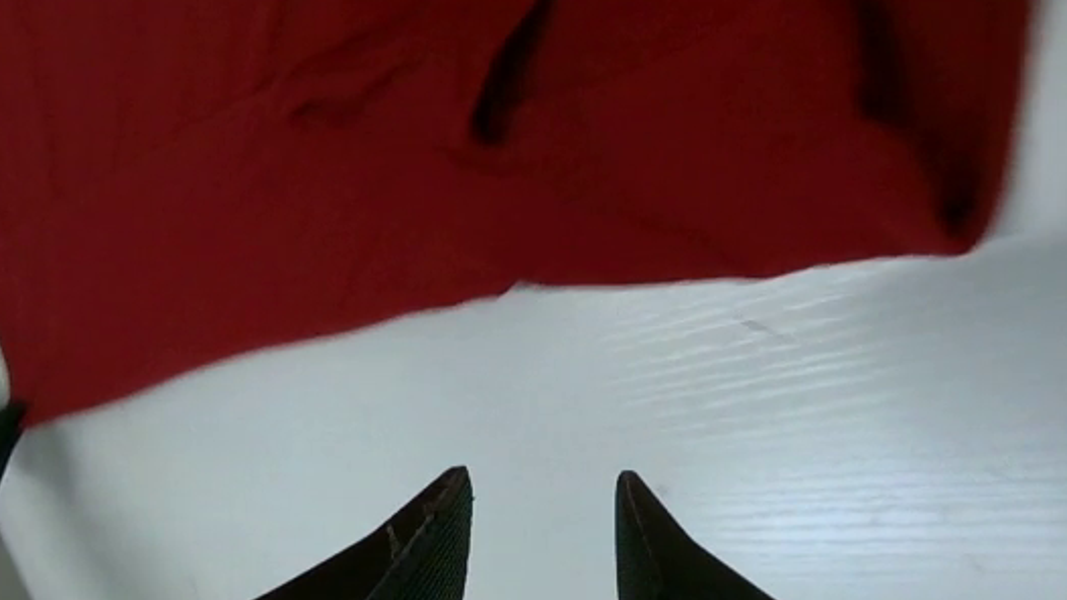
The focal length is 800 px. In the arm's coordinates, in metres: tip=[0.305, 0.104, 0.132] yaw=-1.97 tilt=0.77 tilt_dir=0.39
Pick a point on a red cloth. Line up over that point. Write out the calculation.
Red cloth: at (414, 108)
Spot straight below the gripper: (779, 334)
Gap right in the image: about -0.136 m
Gap up in the image: about 0.063 m
Image right, in the arm's axes = (cos(yaw), sin(yaw)) = (cos(-1.97), sin(-1.97)) = (-0.389, -0.921)
Image up, in the arm's axes = (-sin(yaw), cos(yaw)) = (0.921, -0.389)
Move = gap right * image right + gap up * image up = -0.136 * (-0.389, -0.921) + 0.063 * (0.921, -0.389) = (0.111, 0.101) m
Target = tip + move = (0.305, 0.104) + (0.111, 0.101) = (0.416, 0.205) m
Distance to move = sqrt(0.111^2 + 0.101^2) = 0.150 m
Lined up already (within 0.02 m)? 0.150 >= 0.02, so no
